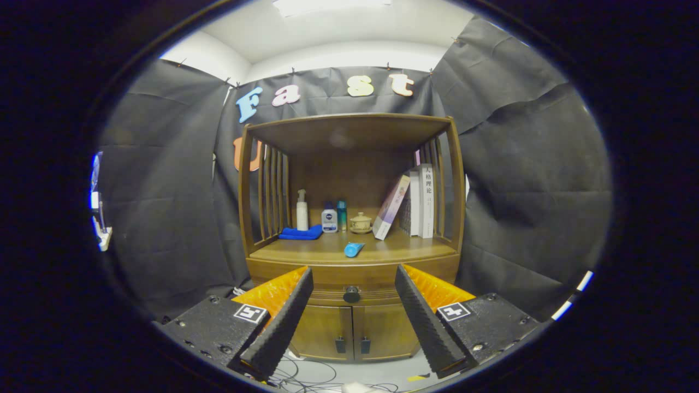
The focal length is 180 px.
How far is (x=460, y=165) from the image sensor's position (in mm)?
356

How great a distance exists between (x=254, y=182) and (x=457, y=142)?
1079 mm

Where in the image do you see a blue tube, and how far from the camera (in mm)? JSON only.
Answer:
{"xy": [354, 249], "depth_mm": 398}

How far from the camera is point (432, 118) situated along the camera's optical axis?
0.37 m

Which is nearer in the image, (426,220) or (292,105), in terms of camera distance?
(426,220)

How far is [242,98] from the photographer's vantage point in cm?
103.4

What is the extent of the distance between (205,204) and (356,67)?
180.7cm

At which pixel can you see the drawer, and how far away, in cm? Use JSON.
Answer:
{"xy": [352, 278], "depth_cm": 35.1}

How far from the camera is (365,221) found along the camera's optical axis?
62.5 centimetres

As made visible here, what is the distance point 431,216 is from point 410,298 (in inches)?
17.53

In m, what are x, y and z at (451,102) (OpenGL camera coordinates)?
(0.693, 0.786, -0.916)

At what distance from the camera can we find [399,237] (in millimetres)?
553

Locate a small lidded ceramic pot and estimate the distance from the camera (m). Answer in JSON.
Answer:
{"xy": [361, 222], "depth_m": 0.623}

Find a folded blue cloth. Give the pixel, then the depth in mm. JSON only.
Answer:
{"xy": [301, 233], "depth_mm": 567}

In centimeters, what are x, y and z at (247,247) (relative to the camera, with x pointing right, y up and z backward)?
(-26.5, -13.8, -35.9)

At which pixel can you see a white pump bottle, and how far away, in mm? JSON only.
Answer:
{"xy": [301, 212], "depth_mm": 663}

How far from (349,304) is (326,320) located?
87 mm

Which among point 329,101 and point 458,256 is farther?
point 329,101

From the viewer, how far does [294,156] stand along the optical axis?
70.5 centimetres

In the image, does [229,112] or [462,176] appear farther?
[229,112]

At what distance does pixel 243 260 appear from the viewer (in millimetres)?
1017

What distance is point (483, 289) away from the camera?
635 millimetres
